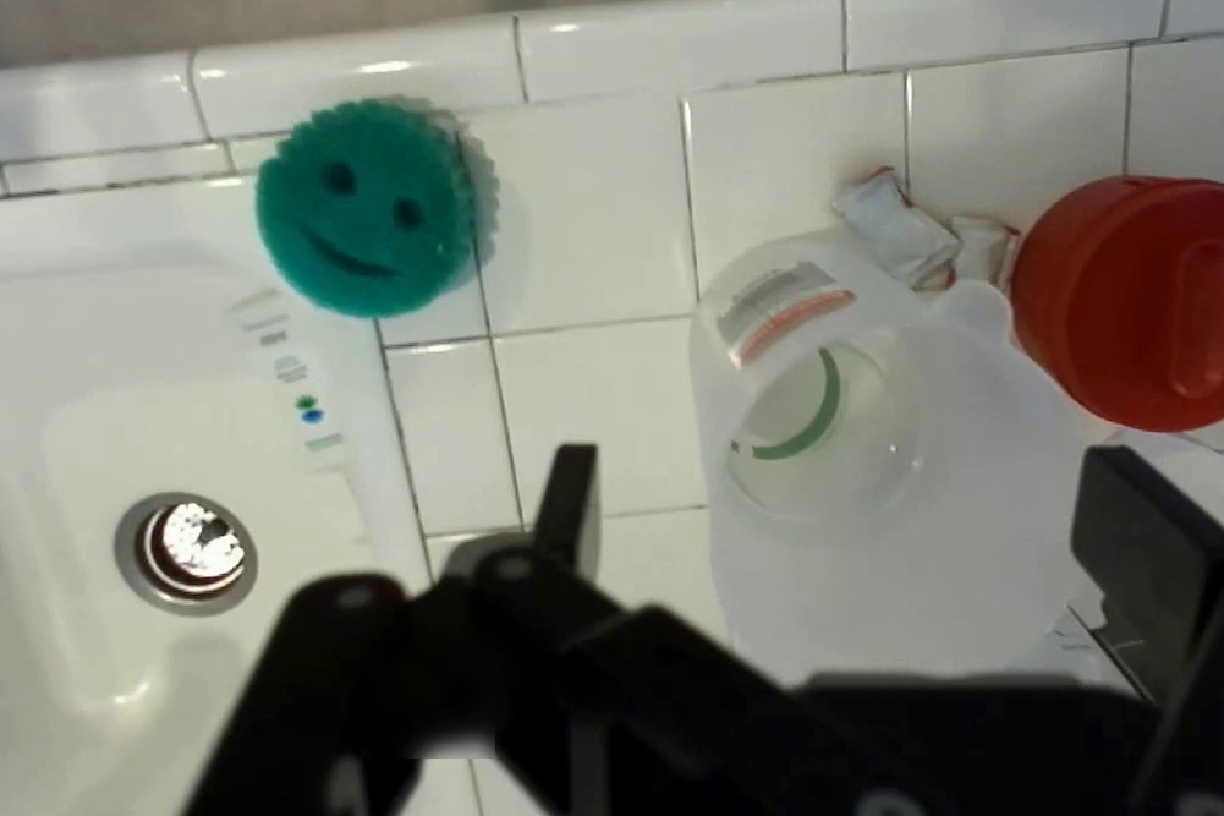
Question: Tell me how wide the green smiley scrubber is. Tell me briefly.
Answer: I'd estimate 3.8 inches.

Question: Do you think the green smiley scrubber or the sink is closer to the camera? Tell me briefly.
Answer: The green smiley scrubber is closest.

